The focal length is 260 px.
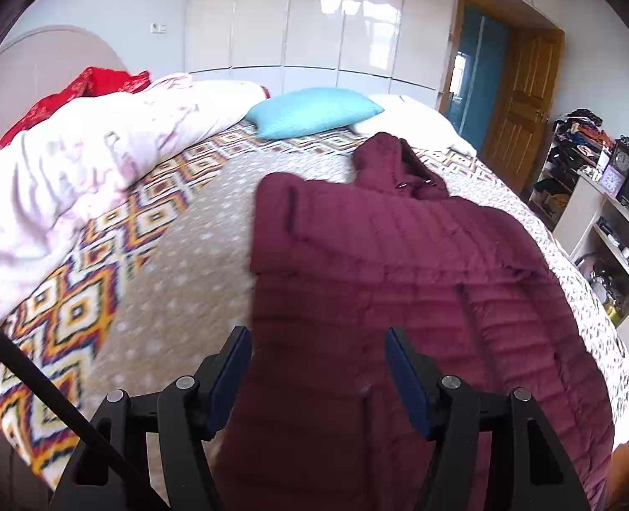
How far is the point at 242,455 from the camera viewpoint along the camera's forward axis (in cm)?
14.1

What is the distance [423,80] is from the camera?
158.2 centimetres

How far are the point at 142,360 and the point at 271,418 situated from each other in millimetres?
146

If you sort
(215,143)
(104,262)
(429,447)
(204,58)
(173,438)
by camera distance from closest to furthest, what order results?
1. (173,438)
2. (429,447)
3. (104,262)
4. (215,143)
5. (204,58)

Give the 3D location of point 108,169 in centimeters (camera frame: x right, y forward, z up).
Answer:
(-42.0, 38.1, 17.8)

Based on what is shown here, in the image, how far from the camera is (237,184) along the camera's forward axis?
48.9 centimetres

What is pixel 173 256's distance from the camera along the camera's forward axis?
31.4 centimetres

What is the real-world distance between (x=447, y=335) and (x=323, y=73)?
198.8 centimetres

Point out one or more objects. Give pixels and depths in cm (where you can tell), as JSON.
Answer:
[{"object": "rolled pink duvet", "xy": [69, 184]}, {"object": "teal pillow", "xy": [313, 111], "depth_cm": 70.7}, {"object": "patterned bed cover", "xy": [162, 277], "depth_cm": 28.5}, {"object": "white pillow", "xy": [410, 121], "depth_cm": 76.2}, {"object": "maroon quilted hooded jacket", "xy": [389, 285], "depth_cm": 28.9}]

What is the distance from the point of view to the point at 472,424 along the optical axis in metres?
0.049

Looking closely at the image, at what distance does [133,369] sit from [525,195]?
114.27 inches

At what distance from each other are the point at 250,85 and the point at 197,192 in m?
0.791

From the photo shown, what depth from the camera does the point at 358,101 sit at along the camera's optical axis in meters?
0.729

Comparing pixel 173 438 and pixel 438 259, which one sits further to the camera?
pixel 438 259

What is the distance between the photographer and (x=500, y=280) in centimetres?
28.8

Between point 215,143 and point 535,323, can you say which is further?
point 215,143

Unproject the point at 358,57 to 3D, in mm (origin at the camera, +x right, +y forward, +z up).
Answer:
(313, 1494, 1474)

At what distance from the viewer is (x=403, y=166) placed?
1.618 feet
